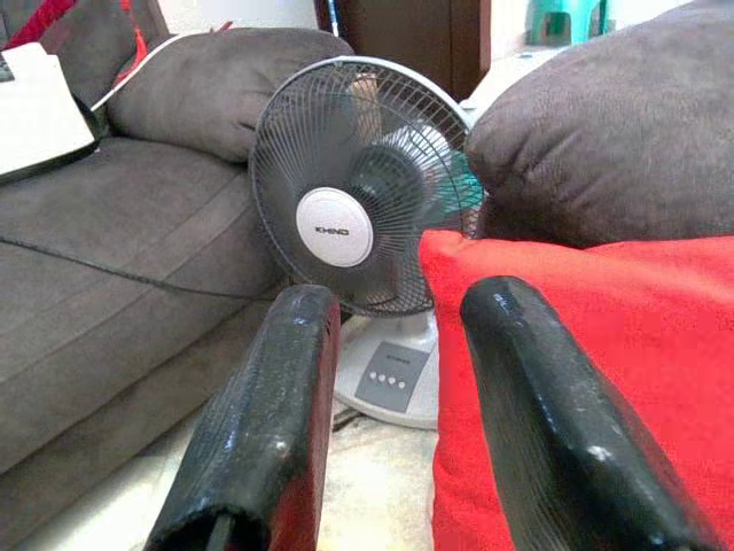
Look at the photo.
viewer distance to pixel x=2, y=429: 19 inches.
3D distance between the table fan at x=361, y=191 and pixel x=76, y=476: 21 inches.
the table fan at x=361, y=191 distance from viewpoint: 20 inches.
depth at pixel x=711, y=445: 9 inches.
